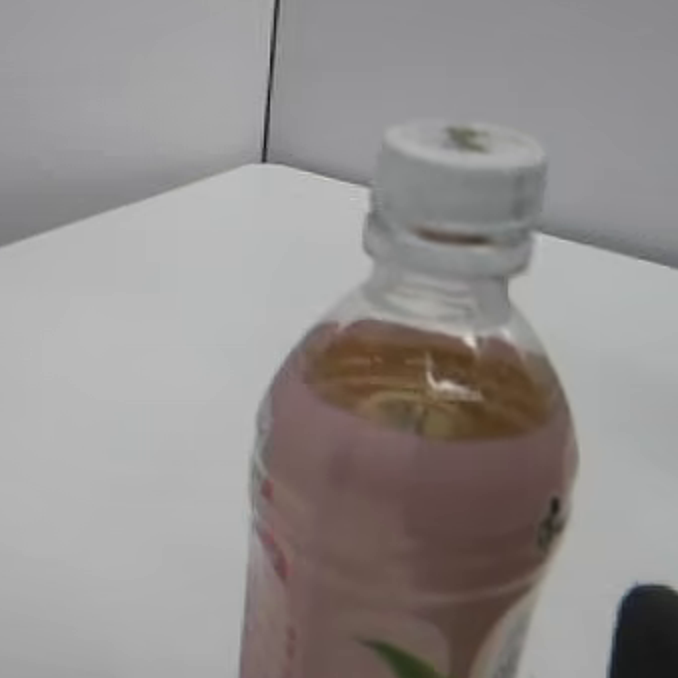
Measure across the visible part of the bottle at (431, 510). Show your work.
Actual size ≈ 6.2 cm
Endpoints: (250, 496), (567, 521)
Size in pixels = sqrt((567 - 250)^2 + (521 - 496)^2) = 318 px
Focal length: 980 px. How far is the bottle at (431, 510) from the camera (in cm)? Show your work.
Distance from the camera = focal length * actual size / size in pixels = 980 * 6.2 / 318 = 19.1 cm
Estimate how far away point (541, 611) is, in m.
0.384
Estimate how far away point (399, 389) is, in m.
0.171
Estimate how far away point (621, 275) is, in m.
0.699
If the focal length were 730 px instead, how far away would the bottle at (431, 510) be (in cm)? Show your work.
Distance from the camera = focal length * actual size / size in pixels = 730 * 6.2 / 318 = 14.2 cm
